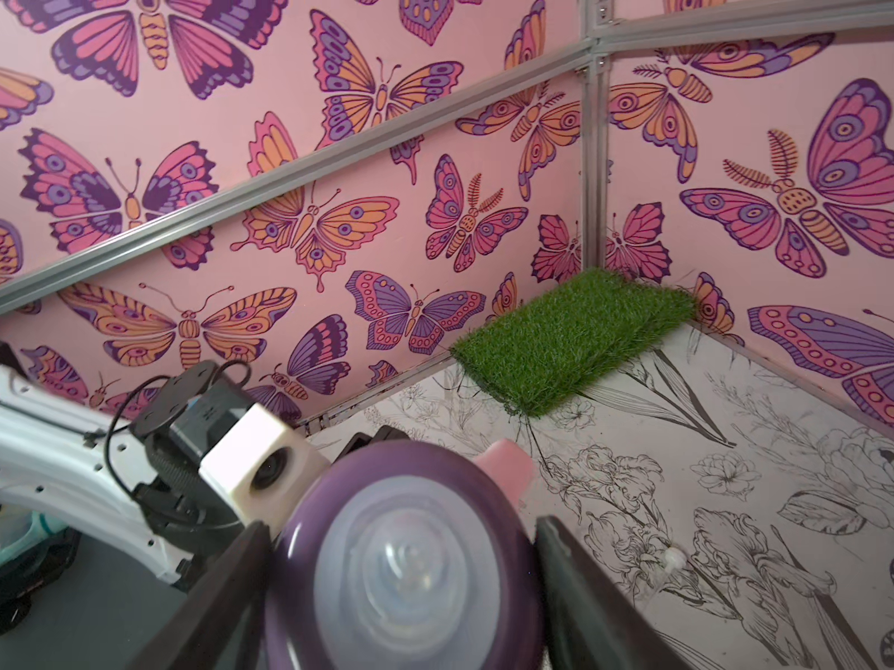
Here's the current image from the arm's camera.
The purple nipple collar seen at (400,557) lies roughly 0.010 m from the fingertips.
